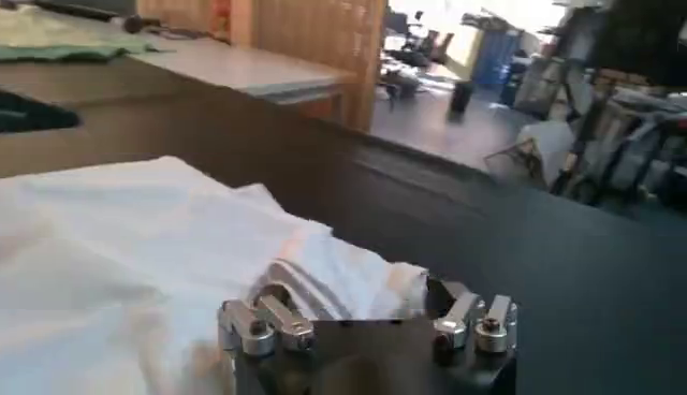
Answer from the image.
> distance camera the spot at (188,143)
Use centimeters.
That's 43.8cm.
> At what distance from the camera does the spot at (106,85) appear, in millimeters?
Maybe 602mm.
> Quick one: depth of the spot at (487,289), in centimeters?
It's roughly 27.5cm from the lens.
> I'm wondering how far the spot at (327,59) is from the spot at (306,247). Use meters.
approx 1.270m
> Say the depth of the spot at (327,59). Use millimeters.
About 1368mm.
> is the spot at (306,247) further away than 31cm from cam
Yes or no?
no
